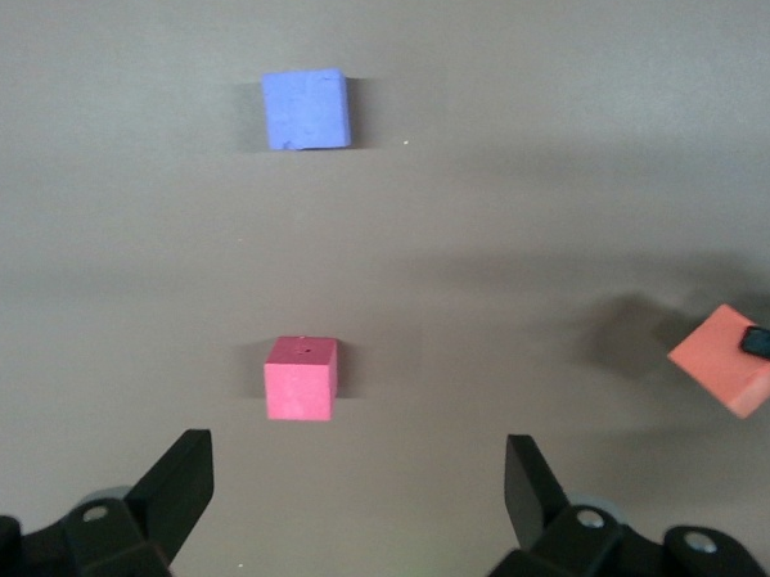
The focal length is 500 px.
1. What is the depth gap between the gripper fingertips and the pinkish-red cube at x=300, y=368, along the approach direction only? Answer in centimeters. Answer in a sentence.
The fingertips would come level with the pinkish-red cube at x=300, y=368 after a forward move of 28.9 centimeters.
2. What planar nudge makes the fingers point straight at the purple-blue cube at x=305, y=102? Answer in centimeters. Answer in a sentence.
The end effector points straight at the purple-blue cube at x=305, y=102 after shifting 5.7 centimeters to the left and 17.7 centimeters up.
3. How far ahead of your fingertips is the purple-blue cube at x=305, y=102, counting only the way the gripper faces? Answer in centimeters. Answer in a sentence.
The along-axis distance from the fingertips to the purple-blue cube at x=305, y=102 works out to 24.2 centimeters.
4. Would the gripper have to move left or right to meet the pinkish-red cube at x=300, y=368? Answer in a sentence.
Horizontally, the pinkish-red cube at x=300, y=368 is offset from the gripper to the left.
5. Do we move right or left to line up with the orange block at x=739, y=378? Answer in a sentence.
Relative to the end effector, the orange block at x=739, y=378 falls on the right.
6. Question for the scene: gripper goes 13 centimeters ahead in its facing direction — is the orange block at x=739, y=378 still beyond it?
Yes
